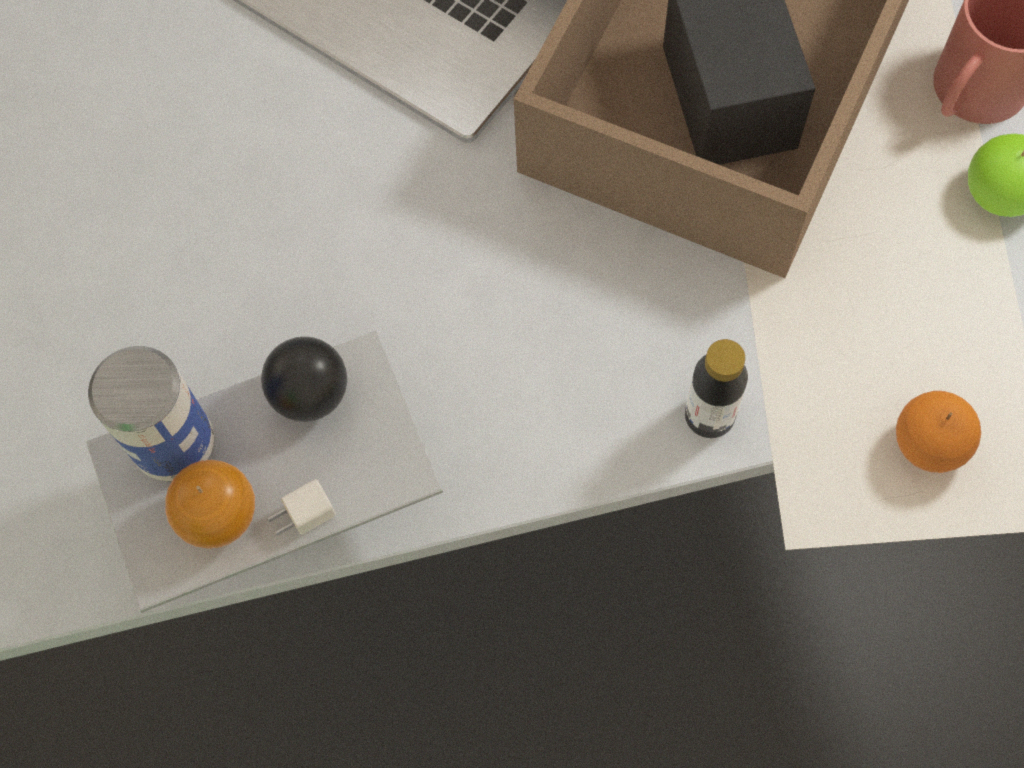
Question: For the can, is its width over 3 inches?
Answer: No.

